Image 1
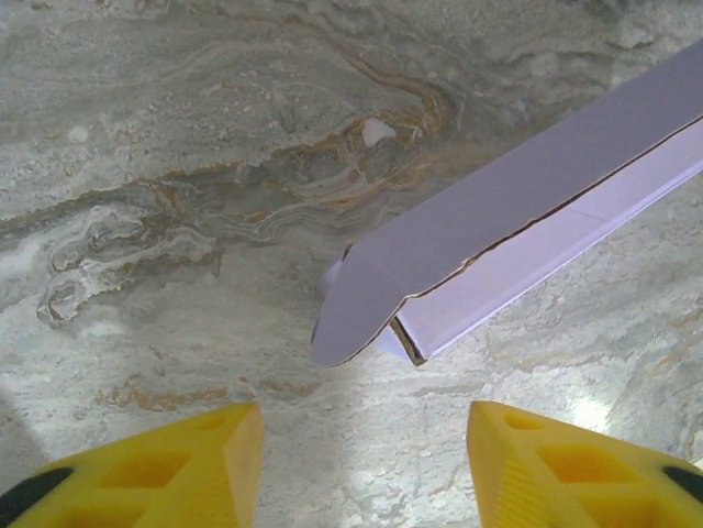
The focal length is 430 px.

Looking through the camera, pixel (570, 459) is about 70 millimetres away.
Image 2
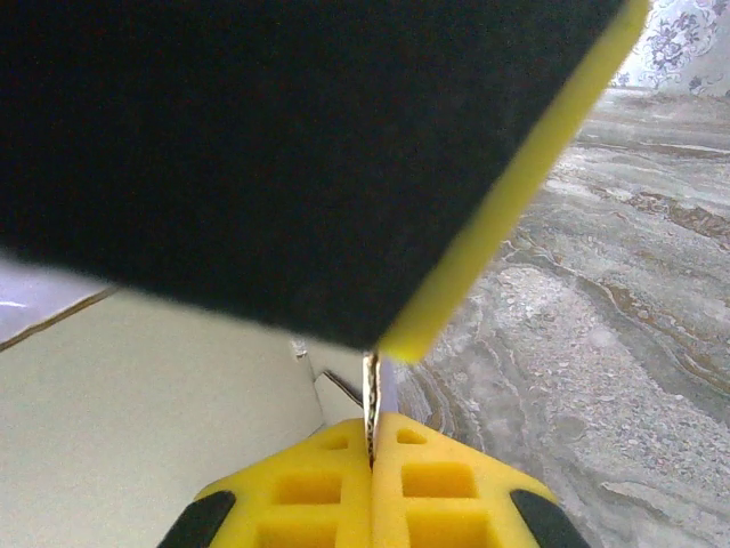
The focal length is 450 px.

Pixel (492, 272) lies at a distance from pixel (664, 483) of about 130 millimetres.
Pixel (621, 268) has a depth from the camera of 252 millimetres.
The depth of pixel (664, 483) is 166 millimetres.
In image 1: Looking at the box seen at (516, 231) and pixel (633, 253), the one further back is pixel (633, 253).
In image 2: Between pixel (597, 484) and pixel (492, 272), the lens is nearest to pixel (597, 484).
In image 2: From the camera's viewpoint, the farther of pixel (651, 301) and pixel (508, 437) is pixel (651, 301).
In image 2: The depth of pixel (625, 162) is 333 millimetres.
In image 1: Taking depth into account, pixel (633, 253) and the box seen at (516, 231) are 220 millimetres apart.
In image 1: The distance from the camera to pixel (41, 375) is 238 millimetres.
